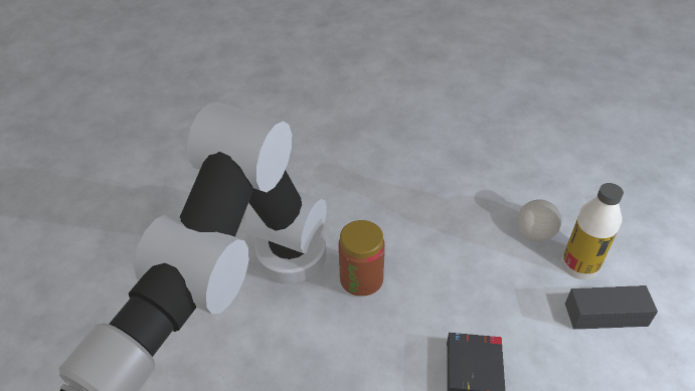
In camera coordinates, the bottle near (593,233) has a depth of 921 millimetres.
Of the pair the ball near (539,220) and the spot at (215,153), the one farther out is the ball near (539,220).
The depth of the jar near (361,257) is 907 millimetres.
From where the picture was taken, the spot at (463,148) is about 1201 millimetres away.
The camera sees the spot at (308,275) at a depth of 993 millimetres.
The camera is separated from the box near (611,307) by 916 millimetres.
Measured from the camera, the spot at (528,158) is 1180 millimetres away.
